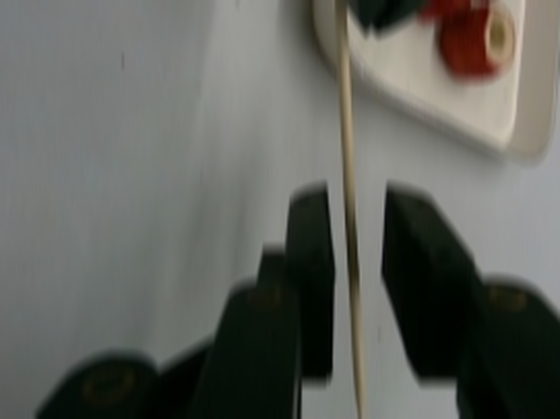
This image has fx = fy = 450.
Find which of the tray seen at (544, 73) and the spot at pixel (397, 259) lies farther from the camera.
the tray seen at (544, 73)
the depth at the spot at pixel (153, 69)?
11.8 centimeters
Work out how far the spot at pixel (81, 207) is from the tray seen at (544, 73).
22.0 centimeters
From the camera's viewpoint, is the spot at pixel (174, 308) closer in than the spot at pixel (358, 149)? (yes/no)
yes
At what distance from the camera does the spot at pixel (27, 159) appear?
10.2 centimeters
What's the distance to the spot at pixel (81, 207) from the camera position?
10.9 centimeters
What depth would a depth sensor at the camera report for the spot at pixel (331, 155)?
15.3 centimeters
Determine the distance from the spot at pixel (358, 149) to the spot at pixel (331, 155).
1.4 centimeters
